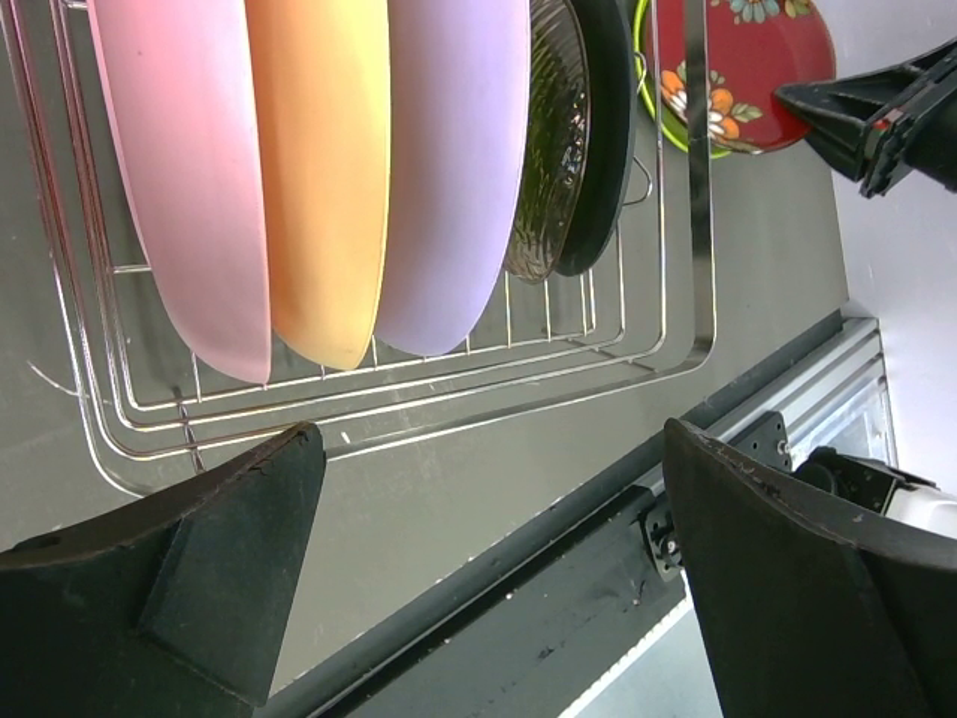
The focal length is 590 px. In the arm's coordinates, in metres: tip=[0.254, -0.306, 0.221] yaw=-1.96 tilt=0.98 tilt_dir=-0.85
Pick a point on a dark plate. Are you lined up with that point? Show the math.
Dark plate: pixel (606, 30)
Going straight down, the gripper lands at: (289, 385)
Gap right in the picture: about 0.097 m
Gap up in the picture: about 0.156 m
Picture right, in the arm's axes = (cos(yaw), sin(yaw)) = (cos(-1.96), sin(-1.96)) = (-0.379, -0.925)
Picture up, in the arm's axes = (-sin(yaw), cos(yaw)) = (0.925, -0.379)
Move = gap right * picture right + gap up * picture up = 0.097 * (-0.379, -0.925) + 0.156 * (0.925, -0.379) = (0.108, -0.149) m
Target = tip + move = (0.254, -0.306) + (0.108, -0.149) = (0.362, -0.455) m
Length of the move = sqrt(0.108^2 + (-0.149)^2) = 0.184 m
Lined up (within 0.02 m)? 0.184 >= 0.02, so no
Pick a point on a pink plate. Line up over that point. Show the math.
Pink plate: pixel (171, 56)
Going straight down, the gripper lands at: (289, 385)
Gap right in the picture: about -0.071 m
Gap up in the picture: about 0.080 m
Picture right, in the arm's axes = (cos(yaw), sin(yaw)) = (cos(-1.96), sin(-1.96)) = (-0.379, -0.925)
Picture up, in the arm's axes = (-sin(yaw), cos(yaw)) = (0.925, -0.379)
Move = gap right * picture right + gap up * picture up = -0.071 * (-0.379, -0.925) + 0.080 * (0.925, -0.379) = (0.101, 0.035) m
Target = tip + move = (0.254, -0.306) + (0.101, 0.035) = (0.355, -0.271) m
Length of the move = sqrt(0.101^2 + 0.035^2) = 0.107 m
Lined up already (within 0.02 m)? 0.107 >= 0.02, so no
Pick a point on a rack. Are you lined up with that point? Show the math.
Rack: pixel (557, 343)
Going straight down, the gripper lands at: (289, 385)
Gap right in the picture: about 0.188 m
Gap up in the picture: about 0.022 m
Picture right, in the arm's axes = (cos(yaw), sin(yaw)) = (cos(-1.96), sin(-1.96)) = (-0.379, -0.925)
Picture up, in the arm's axes = (-sin(yaw), cos(yaw)) = (0.925, -0.379)
Move = gap right * picture right + gap up * picture up = 0.188 * (-0.379, -0.925) + 0.022 * (0.925, -0.379) = (-0.051, -0.182) m
Target = tip + move = (0.254, -0.306) + (-0.051, -0.182) = (0.203, -0.488) m
Length of the move = sqrt((-0.051)^2 + (-0.182)^2) = 0.189 m
Lined up (within 0.02 m)? 0.189 >= 0.02, so no
